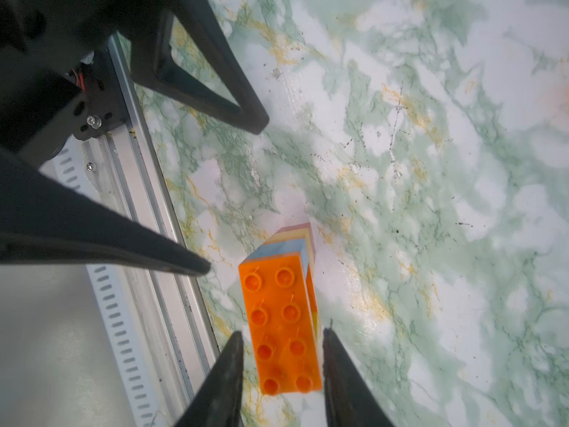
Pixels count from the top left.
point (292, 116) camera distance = 244 mm
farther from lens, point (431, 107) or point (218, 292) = point (218, 292)
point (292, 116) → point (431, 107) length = 131 mm
